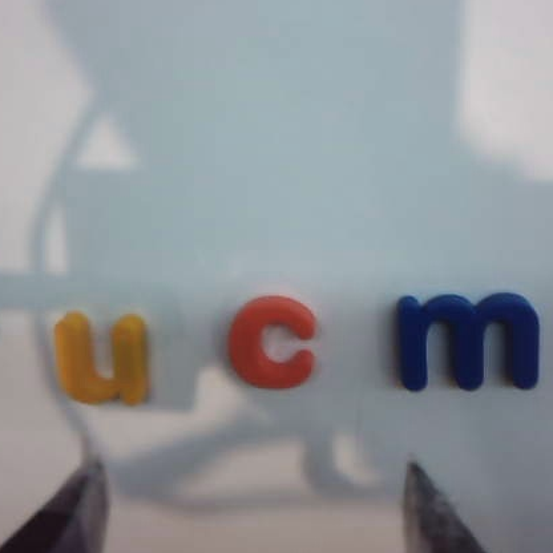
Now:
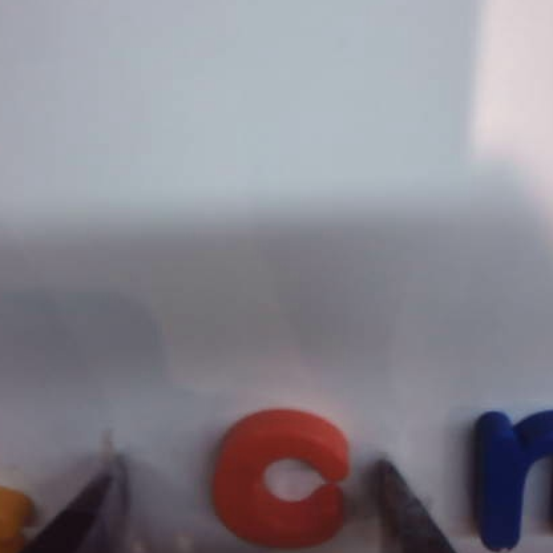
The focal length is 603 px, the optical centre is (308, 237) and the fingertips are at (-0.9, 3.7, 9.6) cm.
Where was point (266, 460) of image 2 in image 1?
[263, 322]
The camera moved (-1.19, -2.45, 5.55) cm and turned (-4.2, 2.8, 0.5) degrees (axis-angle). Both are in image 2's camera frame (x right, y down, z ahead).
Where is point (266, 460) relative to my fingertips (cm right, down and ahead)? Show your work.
Same point in image 1: (263, 322)
Lens distortion: small
With the camera's turn undone = (263, 322) rotated by (4.2, -2.8, -0.5) degrees = (234, 278)
Disparity in y = 278 - 460 = -182 px
Pixels from centre = 278 - 237 = 41 px
Depth = (focal length * move down - pixels from centre * move ahead) / disparity = (603 * (-2.45) - 41 * 5.55) / (-182) = (-1477.35 - 227.55) / (-182) = -1704.9 / (-182) = 9.4 cm
Right of the camera = (x - centre x) * depth / focal length = (266 - 308) * 9.4 / 603 = -0.7 cm
Down from the camera = (y - centre y) * depth / focal length = (460 - 237) * 9.4 / 603 = 3.5 cm
Offset = (right, down, depth) - fingertips = (-0.7, 3.5, 9.4) - (-0.9, 3.7, 9.6) = (0.2, -0.2, -0.2) cm
Between the fingers? yes
